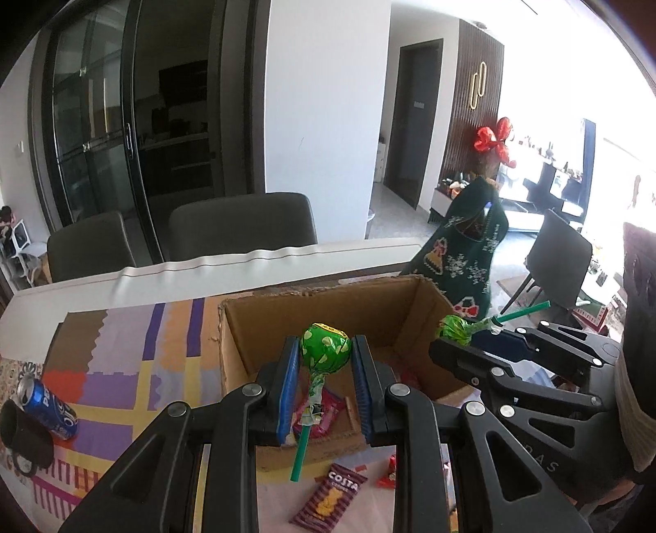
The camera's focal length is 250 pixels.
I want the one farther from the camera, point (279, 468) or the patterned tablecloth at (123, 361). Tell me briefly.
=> The patterned tablecloth at (123, 361), I'd say.
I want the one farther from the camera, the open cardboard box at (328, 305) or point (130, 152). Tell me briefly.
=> Point (130, 152), I'd say.
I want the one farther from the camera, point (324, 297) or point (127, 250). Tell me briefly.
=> Point (127, 250), I'd say.
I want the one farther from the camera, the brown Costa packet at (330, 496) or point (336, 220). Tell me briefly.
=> Point (336, 220), I'd say.
